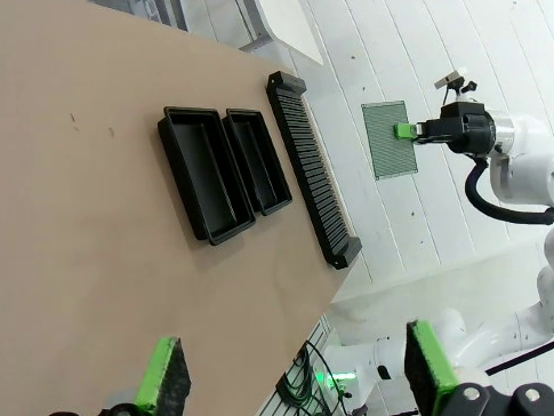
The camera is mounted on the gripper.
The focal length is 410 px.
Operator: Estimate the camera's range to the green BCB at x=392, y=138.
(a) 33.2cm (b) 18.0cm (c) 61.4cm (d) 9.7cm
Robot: (c)
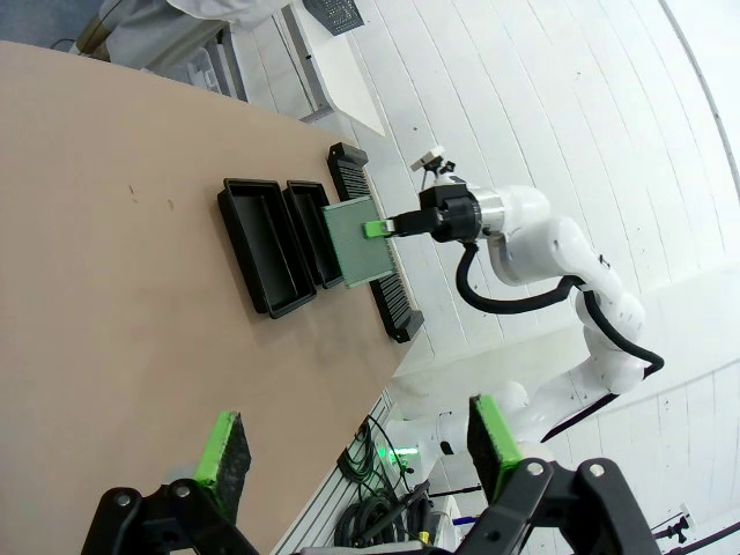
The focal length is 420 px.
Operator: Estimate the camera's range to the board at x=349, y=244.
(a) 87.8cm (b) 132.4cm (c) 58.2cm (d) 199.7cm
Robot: (c)
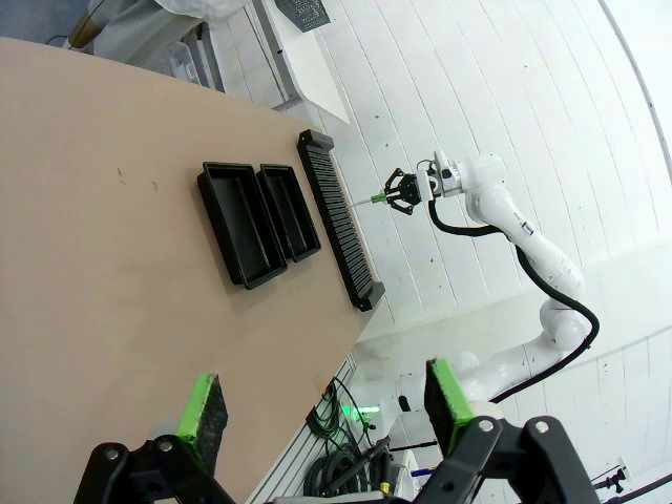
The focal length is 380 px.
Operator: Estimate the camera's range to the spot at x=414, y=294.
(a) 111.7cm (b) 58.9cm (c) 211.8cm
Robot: (c)
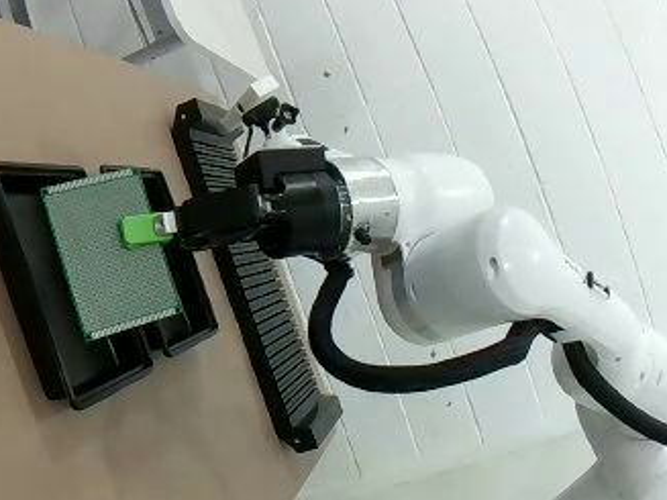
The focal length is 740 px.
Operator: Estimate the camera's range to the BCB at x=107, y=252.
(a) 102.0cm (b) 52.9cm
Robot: (b)
